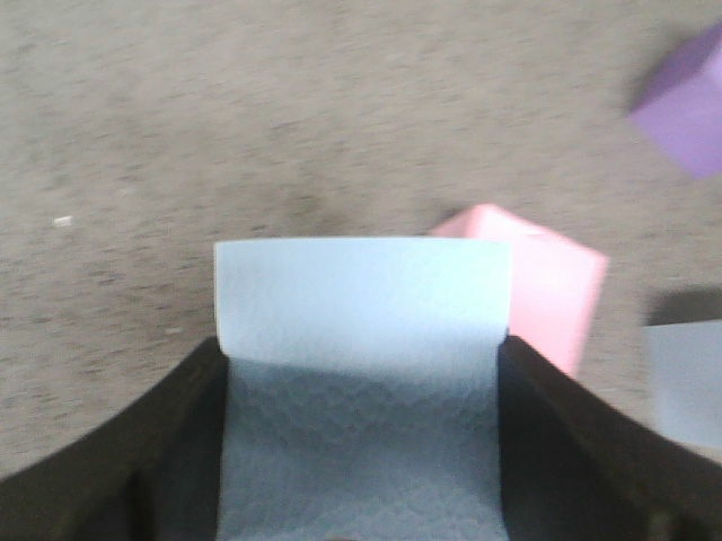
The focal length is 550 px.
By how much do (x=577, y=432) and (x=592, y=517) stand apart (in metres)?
0.01

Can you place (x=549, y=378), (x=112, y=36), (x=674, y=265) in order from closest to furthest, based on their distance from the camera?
1. (x=549, y=378)
2. (x=112, y=36)
3. (x=674, y=265)

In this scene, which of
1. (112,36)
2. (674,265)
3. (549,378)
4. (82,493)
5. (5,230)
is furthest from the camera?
(674,265)

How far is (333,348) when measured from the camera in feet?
0.33

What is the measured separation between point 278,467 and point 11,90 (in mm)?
259

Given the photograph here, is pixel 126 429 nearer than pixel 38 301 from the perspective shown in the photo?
Yes

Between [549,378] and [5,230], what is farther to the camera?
[5,230]

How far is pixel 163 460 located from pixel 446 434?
0.05 meters

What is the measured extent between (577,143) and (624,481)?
296 millimetres

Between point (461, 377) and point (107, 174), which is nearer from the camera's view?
point (461, 377)

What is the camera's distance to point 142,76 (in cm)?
28.5

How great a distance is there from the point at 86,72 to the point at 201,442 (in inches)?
9.90

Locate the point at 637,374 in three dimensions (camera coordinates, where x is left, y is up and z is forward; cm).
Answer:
(-15.0, -7.0, 30.3)

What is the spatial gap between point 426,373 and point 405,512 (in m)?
0.02

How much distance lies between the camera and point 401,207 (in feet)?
0.97

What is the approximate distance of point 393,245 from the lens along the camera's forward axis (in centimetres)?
10.1

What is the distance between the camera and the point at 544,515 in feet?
0.27

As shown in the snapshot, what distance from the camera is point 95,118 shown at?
276mm

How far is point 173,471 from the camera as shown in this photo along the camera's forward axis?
0.252 feet

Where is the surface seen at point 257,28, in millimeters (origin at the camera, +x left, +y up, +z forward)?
(58, 120, 308)

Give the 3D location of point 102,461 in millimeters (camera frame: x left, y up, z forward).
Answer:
(32, -27, 68)

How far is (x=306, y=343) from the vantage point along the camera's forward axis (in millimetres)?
101

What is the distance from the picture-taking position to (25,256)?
0.860 ft
